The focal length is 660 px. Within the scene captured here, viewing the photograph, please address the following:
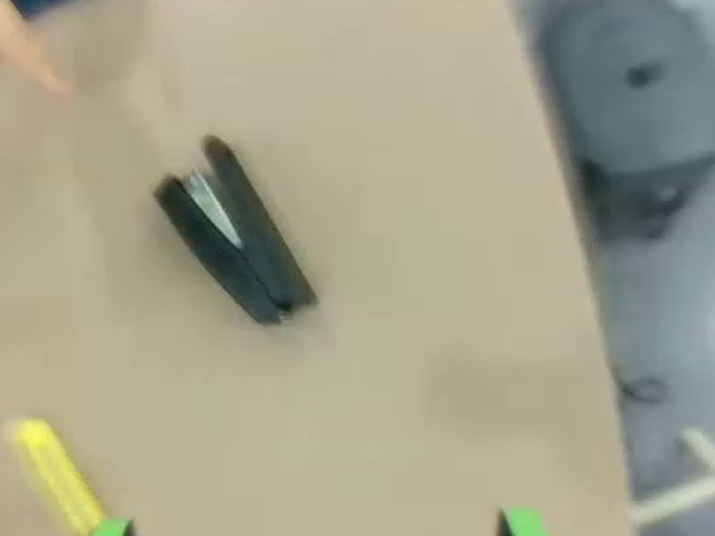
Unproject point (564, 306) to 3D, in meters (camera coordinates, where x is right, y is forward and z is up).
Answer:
(0.123, 0.382, -0.021)

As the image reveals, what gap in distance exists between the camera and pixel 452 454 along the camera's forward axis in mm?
381

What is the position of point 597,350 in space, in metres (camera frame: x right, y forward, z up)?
(0.144, 0.377, -0.047)

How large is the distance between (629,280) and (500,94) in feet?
3.001

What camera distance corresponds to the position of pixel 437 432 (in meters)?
0.383

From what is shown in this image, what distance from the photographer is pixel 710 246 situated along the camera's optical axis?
1.179 meters

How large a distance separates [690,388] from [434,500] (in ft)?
3.223

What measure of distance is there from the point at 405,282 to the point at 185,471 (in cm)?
18.4

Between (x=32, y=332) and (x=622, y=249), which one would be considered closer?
(x=32, y=332)

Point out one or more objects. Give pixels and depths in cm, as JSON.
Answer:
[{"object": "small black stapler", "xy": [236, 233], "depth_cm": 39.0}]

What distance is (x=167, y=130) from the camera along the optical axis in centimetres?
43.2

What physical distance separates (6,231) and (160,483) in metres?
0.219

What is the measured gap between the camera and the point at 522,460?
375 millimetres

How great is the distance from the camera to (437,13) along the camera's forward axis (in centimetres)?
41.5

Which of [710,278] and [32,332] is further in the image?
[710,278]

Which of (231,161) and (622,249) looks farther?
(622,249)

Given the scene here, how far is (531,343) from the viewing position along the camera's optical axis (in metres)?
0.382

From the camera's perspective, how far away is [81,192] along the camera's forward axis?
0.436 metres
